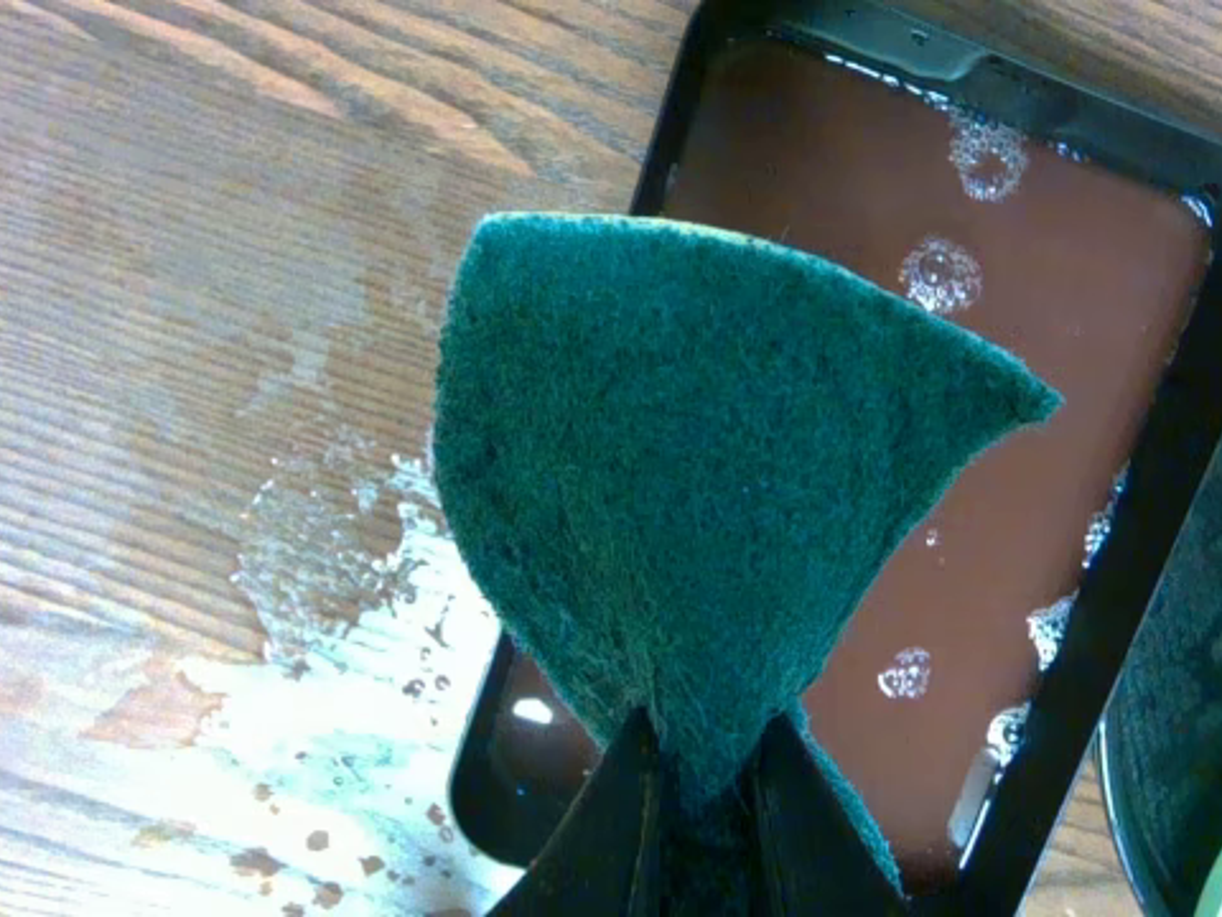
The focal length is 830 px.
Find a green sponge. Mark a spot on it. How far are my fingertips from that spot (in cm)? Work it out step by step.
Where the fingertips would meet: pixel (698, 752), depth ≈ 9.5 cm
Green sponge: pixel (719, 416), depth ≈ 8.9 cm
Forward = object depth − fingertip depth = 8.9 − 9.5 = -0.6 cm
Right of the fingertips ≈ 0.2 cm
Down from the fingertips ≈ -3.8 cm
Straight-line distance = √(forward² + right² + down²) = √((-0.6)² + 0.2² + (-3.8)²) = 3.9 cm
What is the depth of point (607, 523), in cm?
9.2
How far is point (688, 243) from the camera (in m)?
0.091
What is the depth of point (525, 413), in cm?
9.6
